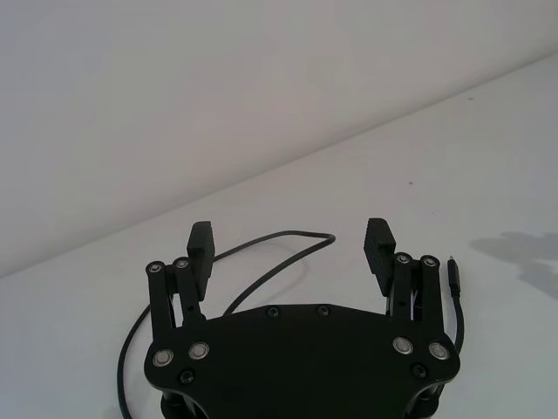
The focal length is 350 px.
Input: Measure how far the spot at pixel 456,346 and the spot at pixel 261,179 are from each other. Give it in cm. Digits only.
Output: 36.7
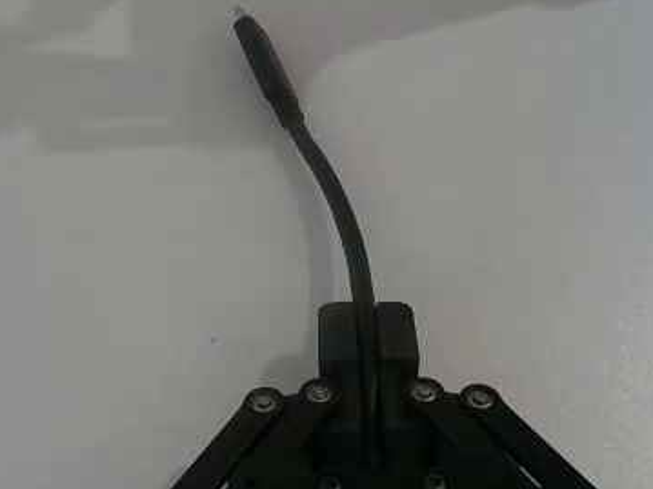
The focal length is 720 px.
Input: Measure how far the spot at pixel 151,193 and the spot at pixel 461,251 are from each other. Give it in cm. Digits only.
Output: 8.6
